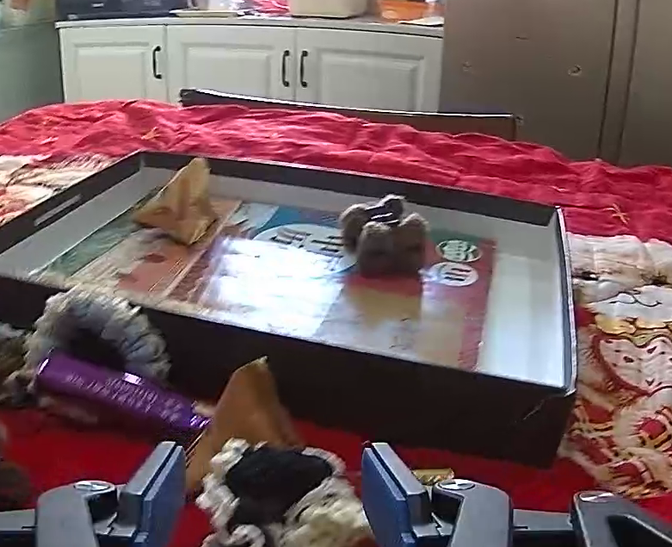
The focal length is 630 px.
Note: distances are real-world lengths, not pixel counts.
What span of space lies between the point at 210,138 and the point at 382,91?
4.293 feet

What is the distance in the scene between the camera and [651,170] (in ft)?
2.082

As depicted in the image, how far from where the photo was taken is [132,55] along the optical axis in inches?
79.51

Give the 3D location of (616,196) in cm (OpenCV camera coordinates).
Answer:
(26.4, -7.3, 55.9)

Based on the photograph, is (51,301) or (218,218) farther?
(218,218)

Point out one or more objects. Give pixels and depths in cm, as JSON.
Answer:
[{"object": "black-and-cream scrunchie", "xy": [271, 534], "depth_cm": 17.0}, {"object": "black shallow box", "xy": [566, 310], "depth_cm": 30.0}, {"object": "purple tube", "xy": [120, 396], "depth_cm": 25.1}]

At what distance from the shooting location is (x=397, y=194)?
44.7cm

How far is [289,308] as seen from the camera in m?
0.348

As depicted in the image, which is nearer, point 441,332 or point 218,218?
point 441,332

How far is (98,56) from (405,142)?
176.4cm

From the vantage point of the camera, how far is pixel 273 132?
0.663 metres

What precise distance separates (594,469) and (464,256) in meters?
0.192

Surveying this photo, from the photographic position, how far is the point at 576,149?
1.428 metres

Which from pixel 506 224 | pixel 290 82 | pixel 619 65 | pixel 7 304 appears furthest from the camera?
pixel 290 82

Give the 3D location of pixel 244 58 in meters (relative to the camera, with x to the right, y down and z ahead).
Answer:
(-0.277, -0.680, 1.931)

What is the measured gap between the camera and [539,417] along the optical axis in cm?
23.9

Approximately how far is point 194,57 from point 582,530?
6.843ft

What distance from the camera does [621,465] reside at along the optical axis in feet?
0.809
